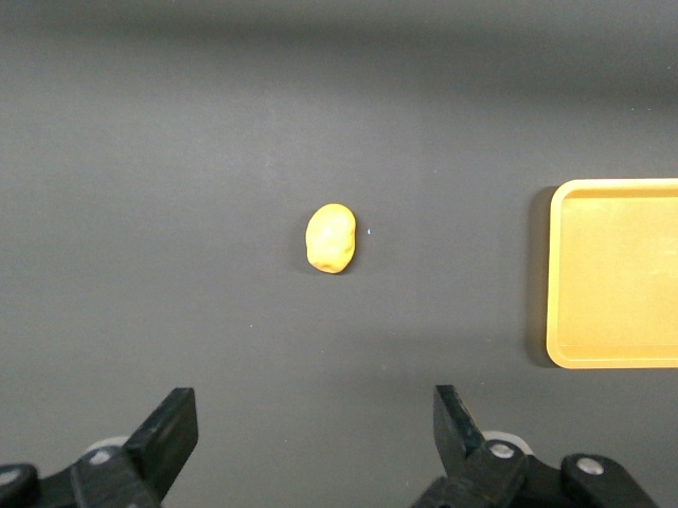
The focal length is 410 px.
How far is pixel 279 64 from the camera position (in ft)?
1.869

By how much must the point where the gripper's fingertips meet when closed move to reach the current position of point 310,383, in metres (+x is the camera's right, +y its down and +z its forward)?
(-0.036, 0.124, 0.444)

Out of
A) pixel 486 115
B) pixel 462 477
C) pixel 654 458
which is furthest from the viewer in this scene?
pixel 654 458

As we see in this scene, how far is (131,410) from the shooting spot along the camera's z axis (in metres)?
0.614

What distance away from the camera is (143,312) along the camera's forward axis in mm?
601

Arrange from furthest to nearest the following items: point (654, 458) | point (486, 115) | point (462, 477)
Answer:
point (654, 458), point (486, 115), point (462, 477)

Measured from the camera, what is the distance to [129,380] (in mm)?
610

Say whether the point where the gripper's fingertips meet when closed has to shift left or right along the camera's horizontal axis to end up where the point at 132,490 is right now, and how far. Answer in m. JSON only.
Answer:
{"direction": "left", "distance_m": 0.034}

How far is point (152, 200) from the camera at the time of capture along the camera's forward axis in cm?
58.7

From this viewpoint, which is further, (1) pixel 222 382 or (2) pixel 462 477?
(1) pixel 222 382

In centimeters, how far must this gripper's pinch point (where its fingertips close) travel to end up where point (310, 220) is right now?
41.9

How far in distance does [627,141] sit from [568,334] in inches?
11.32

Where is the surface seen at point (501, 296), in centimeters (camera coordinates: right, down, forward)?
(23.1, 5.6, 59.5)

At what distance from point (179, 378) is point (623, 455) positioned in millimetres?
677

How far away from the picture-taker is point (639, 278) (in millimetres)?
588

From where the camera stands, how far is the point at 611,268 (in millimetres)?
587

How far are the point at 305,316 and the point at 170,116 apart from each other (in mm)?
344

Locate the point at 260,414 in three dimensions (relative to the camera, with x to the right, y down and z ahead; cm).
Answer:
(-12.3, 23.4, 61.3)

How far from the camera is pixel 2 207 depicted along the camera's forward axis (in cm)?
58.9

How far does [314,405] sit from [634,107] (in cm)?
62.6

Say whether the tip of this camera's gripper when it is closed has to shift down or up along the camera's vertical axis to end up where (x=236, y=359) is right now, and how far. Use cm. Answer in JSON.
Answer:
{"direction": "down", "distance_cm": 8.7}

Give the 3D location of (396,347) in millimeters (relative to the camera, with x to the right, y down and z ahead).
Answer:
(80, 131, 603)

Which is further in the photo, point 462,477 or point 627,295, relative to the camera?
point 627,295

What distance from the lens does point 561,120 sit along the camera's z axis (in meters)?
0.573

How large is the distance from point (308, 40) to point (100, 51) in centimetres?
29.3

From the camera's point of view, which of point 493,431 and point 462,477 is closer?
point 462,477

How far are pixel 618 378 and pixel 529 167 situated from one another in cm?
34.0
